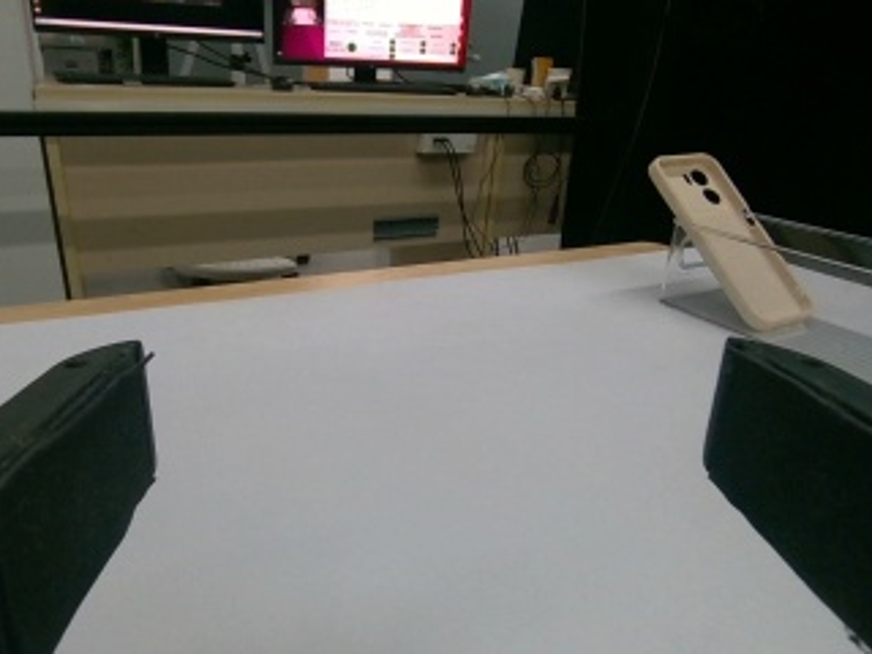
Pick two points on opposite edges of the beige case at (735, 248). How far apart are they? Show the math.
True size ≈ 17.6 cm
Edges: (673, 156), (788, 326)
Size in pixels = sqrt((788 - 673)^2 + (326 - 156)^2) = 205 px
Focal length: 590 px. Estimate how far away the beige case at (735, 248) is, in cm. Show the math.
Depth = focal length * true size / size in pixels = 590 * 17.6 / 205 = 50.7 cm
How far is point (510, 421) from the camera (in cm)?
32.8
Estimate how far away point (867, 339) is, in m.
0.424
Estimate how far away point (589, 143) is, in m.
1.507
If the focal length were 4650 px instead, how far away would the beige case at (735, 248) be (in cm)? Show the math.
Depth = focal length * true size / size in pixels = 4650 * 17.6 / 205 = 399.2 cm
